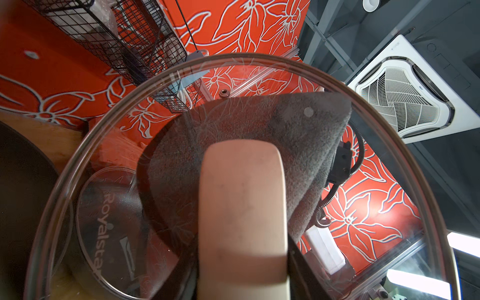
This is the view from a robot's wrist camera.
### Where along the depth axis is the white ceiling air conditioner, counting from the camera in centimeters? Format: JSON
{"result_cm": 156.7}

